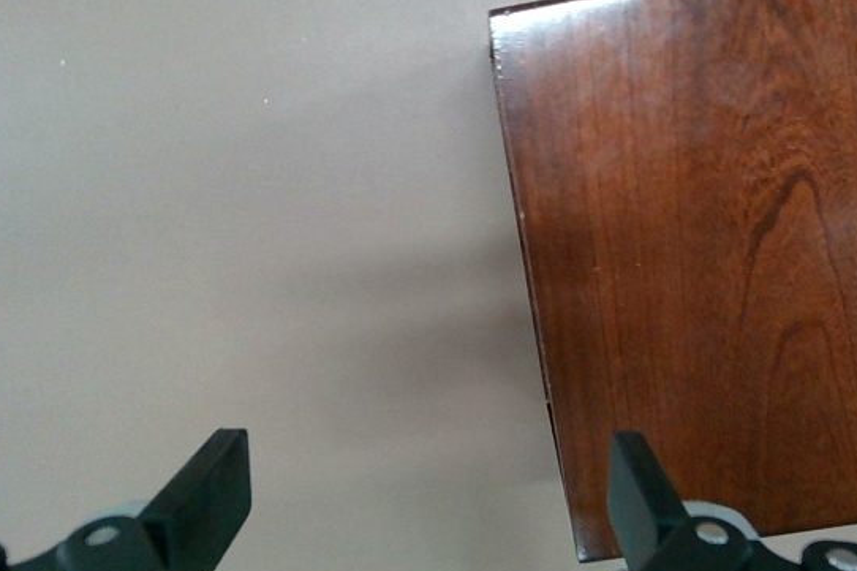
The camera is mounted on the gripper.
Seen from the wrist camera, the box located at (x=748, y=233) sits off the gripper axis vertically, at 40 mm up.
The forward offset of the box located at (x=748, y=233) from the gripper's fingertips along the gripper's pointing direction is 183 mm.
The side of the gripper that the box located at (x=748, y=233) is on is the right.
